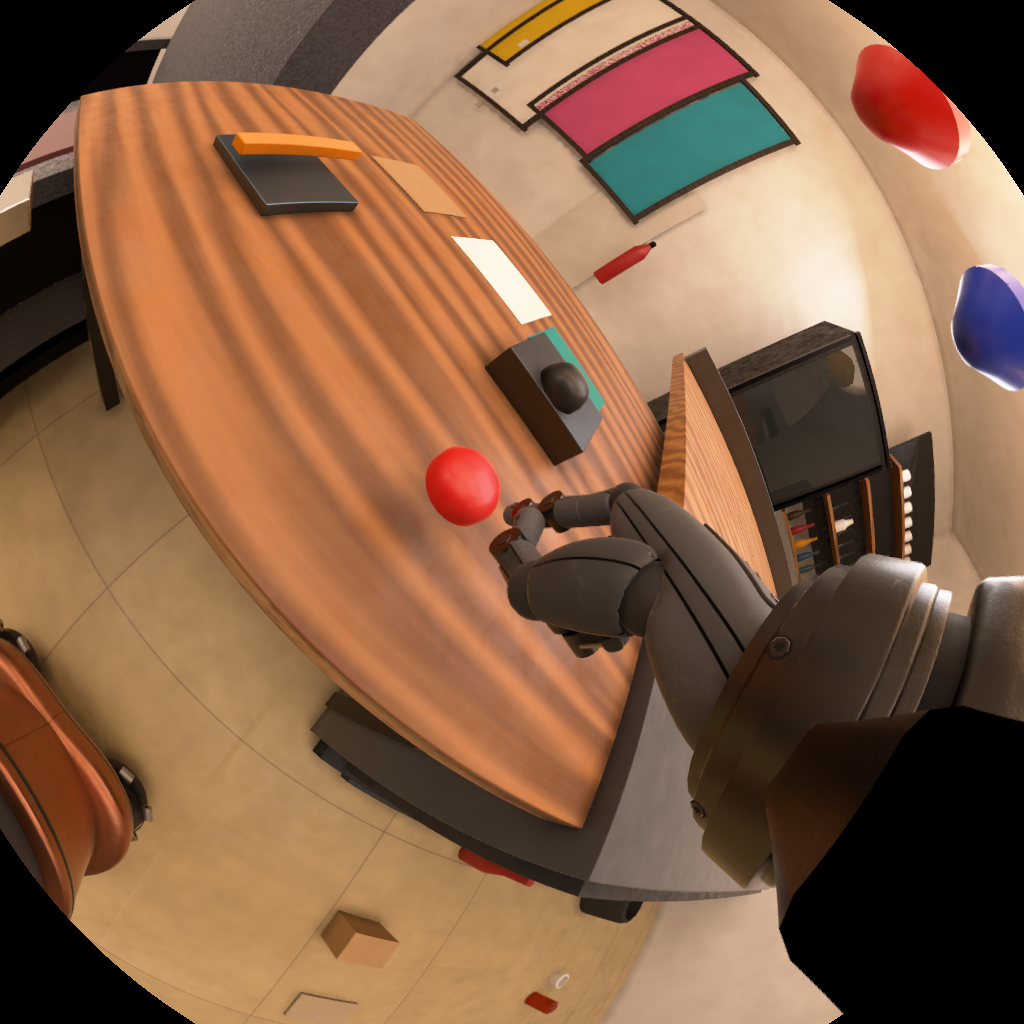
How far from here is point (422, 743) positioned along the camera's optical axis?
20.2cm

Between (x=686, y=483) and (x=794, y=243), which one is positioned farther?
(x=794, y=243)

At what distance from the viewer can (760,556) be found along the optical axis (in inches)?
46.66

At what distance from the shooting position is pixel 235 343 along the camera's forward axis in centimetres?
16.9

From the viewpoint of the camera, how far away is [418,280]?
0.321 metres

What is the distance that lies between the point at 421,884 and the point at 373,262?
1.522m

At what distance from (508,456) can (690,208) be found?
296.1 centimetres

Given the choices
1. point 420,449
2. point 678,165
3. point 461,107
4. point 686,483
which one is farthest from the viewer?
point 461,107

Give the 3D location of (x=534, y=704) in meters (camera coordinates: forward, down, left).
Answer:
(0.262, 0.154, -0.018)

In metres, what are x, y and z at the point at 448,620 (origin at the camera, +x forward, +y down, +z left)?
(0.233, 0.073, 0.043)

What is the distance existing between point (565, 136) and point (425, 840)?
412.9 centimetres

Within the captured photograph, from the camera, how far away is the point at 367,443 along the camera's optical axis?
22.9 cm

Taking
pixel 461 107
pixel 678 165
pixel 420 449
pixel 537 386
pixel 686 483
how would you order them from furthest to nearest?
pixel 461 107
pixel 678 165
pixel 686 483
pixel 537 386
pixel 420 449

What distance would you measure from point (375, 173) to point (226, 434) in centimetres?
46.8

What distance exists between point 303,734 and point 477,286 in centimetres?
105.5

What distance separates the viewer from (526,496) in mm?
337

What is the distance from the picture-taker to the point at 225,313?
0.164 metres

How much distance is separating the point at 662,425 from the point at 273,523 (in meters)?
2.364

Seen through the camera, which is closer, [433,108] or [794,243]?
[794,243]

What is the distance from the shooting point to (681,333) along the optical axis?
8.073 ft

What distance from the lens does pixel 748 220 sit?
1661 millimetres

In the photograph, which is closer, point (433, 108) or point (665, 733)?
point (665, 733)

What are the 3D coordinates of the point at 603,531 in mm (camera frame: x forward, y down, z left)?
(425, 23, -110)
